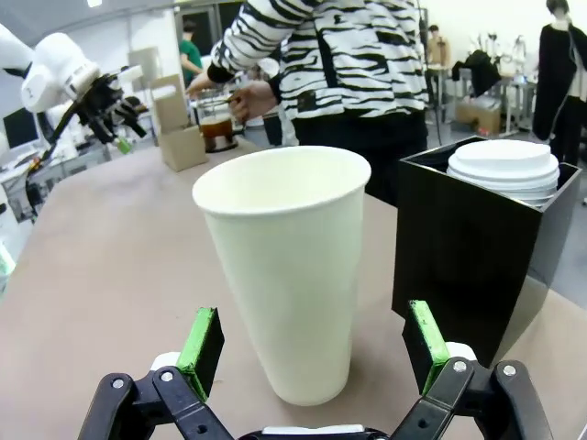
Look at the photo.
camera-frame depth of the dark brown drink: 0.83m
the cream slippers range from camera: cream slippers not found
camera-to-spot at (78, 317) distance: 0.32m
